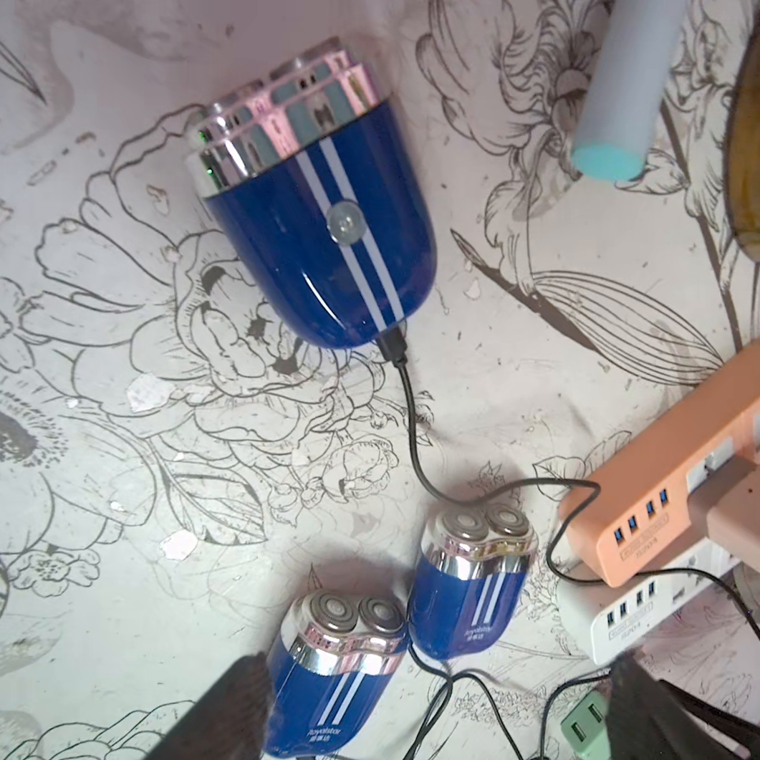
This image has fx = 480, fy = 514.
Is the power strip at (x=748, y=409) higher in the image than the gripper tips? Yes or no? Yes
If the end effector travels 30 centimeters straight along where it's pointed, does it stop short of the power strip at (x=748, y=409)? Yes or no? No
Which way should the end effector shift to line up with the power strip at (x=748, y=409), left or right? right
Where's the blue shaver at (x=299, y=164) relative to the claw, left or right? left
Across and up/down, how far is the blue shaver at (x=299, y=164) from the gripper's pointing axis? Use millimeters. left by 35, then up by 86
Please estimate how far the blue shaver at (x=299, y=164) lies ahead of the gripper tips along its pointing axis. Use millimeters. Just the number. 72
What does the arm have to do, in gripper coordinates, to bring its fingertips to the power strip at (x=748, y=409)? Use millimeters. right by 164, then down by 26, then forward by 168
